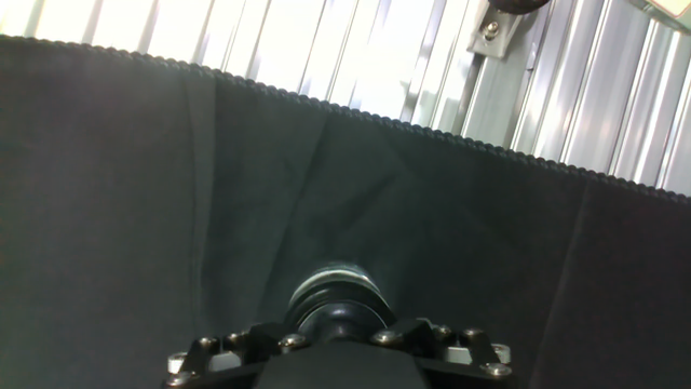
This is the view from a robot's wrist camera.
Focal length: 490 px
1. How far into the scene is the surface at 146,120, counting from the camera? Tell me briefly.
Roughly 35 cm from the viewpoint.
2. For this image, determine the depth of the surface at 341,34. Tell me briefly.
Approximately 36 cm.
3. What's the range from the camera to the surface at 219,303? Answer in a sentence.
I'd estimate 35 cm.
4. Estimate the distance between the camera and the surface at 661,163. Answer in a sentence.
Its depth is about 36 cm.
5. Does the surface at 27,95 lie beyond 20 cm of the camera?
Yes.
